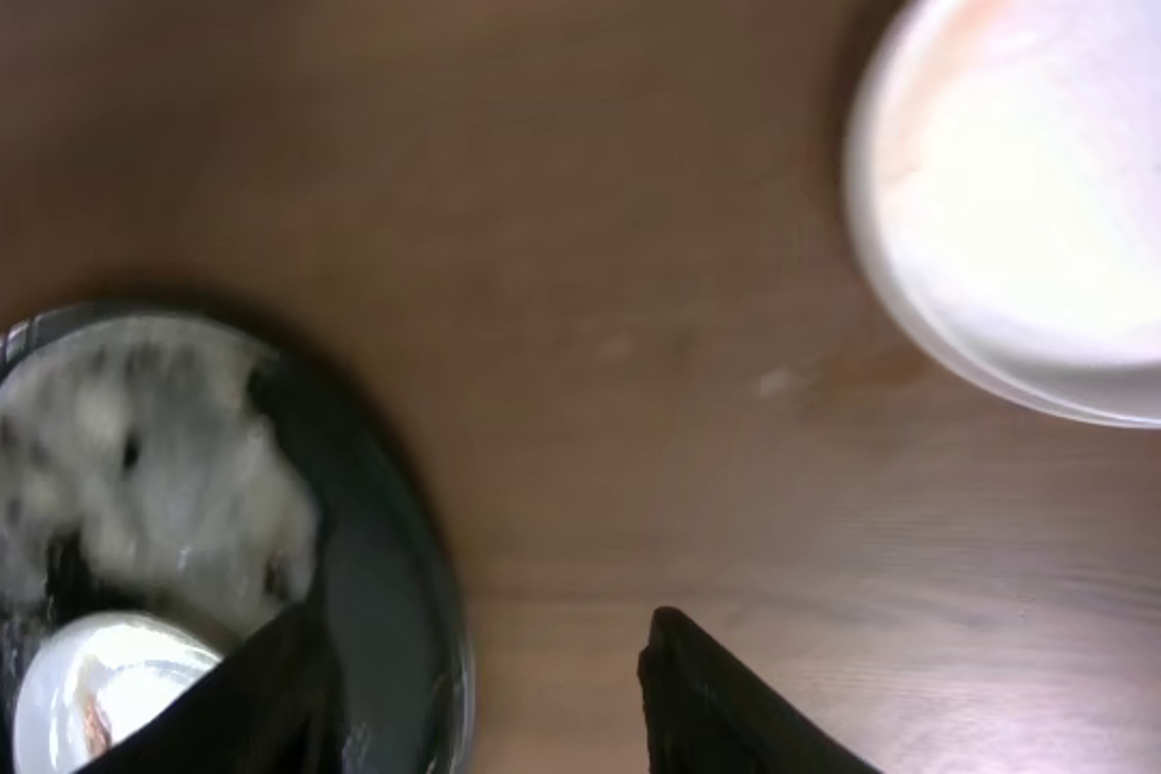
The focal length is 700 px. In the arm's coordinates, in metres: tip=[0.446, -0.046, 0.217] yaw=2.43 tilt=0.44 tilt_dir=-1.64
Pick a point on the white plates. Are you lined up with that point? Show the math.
White plates: pixel (1024, 194)
Where the gripper would land: (619, 423)
Offset right in the image ≈ 0.148 m
Offset up in the image ≈ 0.093 m
Image right, in the arm's axes = (cos(yaw), sin(yaw)) = (cos(2.43), sin(2.43)) = (-0.757, 0.653)
Image up, in the arm's axes = (-sin(yaw), cos(yaw)) = (-0.653, -0.757)
Move = offset right × image right + offset up × image up = 0.148 × (-0.757, 0.653) + 0.093 × (-0.653, -0.757) = (-0.173, 0.026) m
New position = tip + move = (0.446, -0.046) + (-0.173, 0.026) = (0.273, -0.020) m
Distance to move = √((-0.173)² + 0.026²) = 0.175 m
Lined up (within 0.02 m)? 0.175 ≥ 0.02, so no
